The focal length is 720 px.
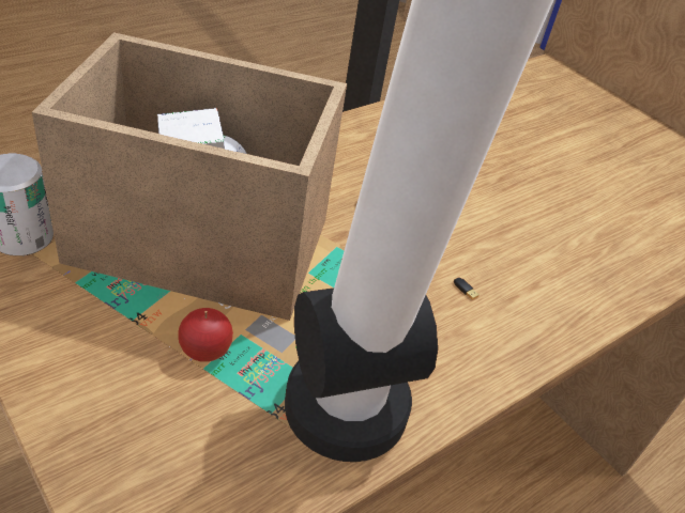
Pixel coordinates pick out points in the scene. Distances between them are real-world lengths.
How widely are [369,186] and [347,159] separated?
61.5 centimetres

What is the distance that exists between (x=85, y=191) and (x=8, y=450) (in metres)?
1.033

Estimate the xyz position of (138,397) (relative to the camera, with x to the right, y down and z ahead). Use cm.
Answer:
(-21.9, 15.1, 76.7)

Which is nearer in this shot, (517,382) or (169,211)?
(169,211)

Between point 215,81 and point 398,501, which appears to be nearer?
point 215,81

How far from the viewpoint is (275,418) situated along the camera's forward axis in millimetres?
772

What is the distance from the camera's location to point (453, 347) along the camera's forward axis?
881 millimetres

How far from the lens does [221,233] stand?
80.4 centimetres

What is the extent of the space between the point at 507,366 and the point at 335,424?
251 mm

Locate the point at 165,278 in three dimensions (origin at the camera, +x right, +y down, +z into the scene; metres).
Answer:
(-0.216, 0.027, 0.872)

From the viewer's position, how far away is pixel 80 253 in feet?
2.867

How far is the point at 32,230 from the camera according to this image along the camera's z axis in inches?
34.32

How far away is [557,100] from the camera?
1376 millimetres

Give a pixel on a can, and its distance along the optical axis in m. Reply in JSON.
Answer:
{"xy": [15, 203], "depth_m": 0.834}

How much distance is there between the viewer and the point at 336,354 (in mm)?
648

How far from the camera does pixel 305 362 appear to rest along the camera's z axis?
0.711m

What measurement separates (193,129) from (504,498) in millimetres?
1216
